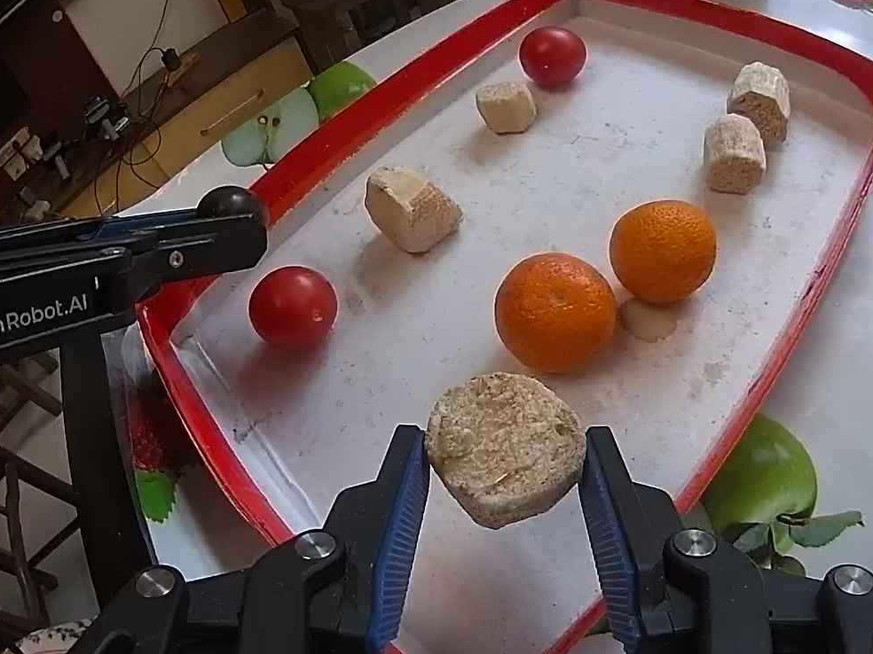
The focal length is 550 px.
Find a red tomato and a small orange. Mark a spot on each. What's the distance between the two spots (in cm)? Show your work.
Red tomato: pixel (290, 304), depth ≈ 17.9 cm
Small orange: pixel (556, 312), depth ≈ 15.2 cm
Difference across the image ≈ 8.8 cm
Depth difference = 17.9 - 15.2 = 2.7 cm
Distance = sqrt(difference across the image^2 + depth difference^2) = sqrt(8.8^2 + 2.7^2) = 9.2 cm
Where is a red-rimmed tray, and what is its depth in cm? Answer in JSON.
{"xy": [286, 432], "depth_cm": 17.9}
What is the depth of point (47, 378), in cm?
129.4
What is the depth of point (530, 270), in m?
0.160
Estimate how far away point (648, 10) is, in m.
0.267
